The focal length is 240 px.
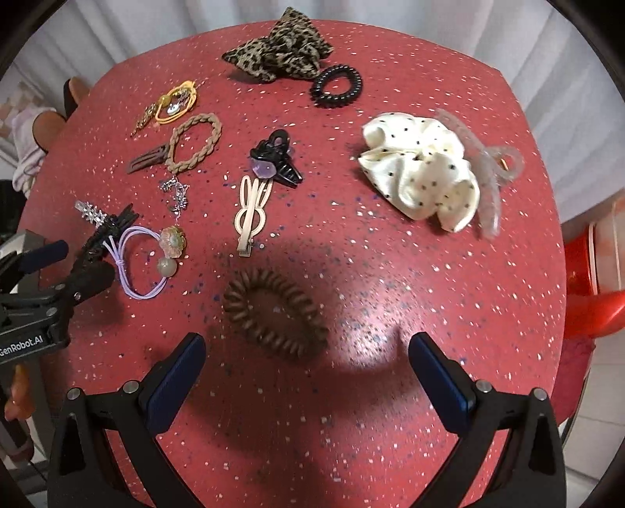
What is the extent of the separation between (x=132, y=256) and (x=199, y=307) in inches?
2.90

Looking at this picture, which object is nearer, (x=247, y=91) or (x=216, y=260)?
(x=216, y=260)

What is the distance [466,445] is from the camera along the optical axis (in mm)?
41

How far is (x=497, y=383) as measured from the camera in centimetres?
11.8

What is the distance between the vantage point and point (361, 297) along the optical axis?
5.29 inches

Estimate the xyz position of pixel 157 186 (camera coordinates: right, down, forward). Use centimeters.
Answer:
(-11.8, -6.5, 15.8)

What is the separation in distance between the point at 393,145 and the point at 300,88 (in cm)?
12.0

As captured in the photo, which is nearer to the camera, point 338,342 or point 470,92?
point 338,342

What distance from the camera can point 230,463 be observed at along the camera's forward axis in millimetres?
116

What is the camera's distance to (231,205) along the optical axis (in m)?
0.150

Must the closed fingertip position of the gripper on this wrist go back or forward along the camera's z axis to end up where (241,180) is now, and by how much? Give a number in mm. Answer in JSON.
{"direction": "forward", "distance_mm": 24}

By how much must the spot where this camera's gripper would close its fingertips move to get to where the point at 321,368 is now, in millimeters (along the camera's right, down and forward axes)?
(8, 20, -1)

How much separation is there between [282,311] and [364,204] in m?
0.082

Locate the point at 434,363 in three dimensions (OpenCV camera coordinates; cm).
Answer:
(5.2, 3.8, 8.2)

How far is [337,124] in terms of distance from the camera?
0.524ft

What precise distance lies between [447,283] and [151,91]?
37.1 centimetres

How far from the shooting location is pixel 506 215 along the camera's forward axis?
142mm

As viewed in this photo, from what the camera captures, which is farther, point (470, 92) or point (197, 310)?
point (470, 92)

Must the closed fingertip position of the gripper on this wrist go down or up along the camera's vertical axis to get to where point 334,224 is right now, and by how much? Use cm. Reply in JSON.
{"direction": "up", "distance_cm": 6.3}

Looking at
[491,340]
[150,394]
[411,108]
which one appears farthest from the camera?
[411,108]

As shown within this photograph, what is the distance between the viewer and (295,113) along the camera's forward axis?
0.537 feet

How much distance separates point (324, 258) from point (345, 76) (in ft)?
0.591

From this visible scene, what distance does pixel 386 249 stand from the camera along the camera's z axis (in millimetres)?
139

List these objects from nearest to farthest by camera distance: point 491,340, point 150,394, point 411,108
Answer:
1. point 150,394
2. point 491,340
3. point 411,108

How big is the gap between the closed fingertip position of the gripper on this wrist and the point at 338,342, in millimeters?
18

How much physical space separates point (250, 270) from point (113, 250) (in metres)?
0.105

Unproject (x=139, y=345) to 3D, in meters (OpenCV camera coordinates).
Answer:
(-0.117, 0.055, 0.134)
